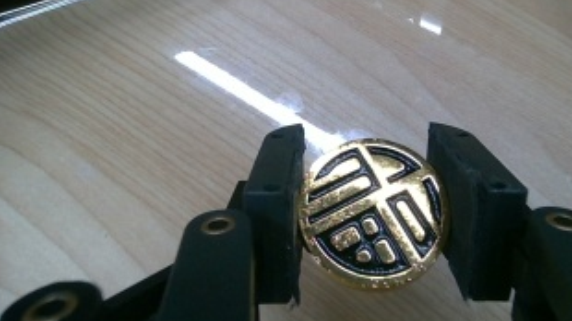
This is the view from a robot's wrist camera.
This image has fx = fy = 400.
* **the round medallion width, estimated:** 3.1cm.
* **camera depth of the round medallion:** 8.3cm.
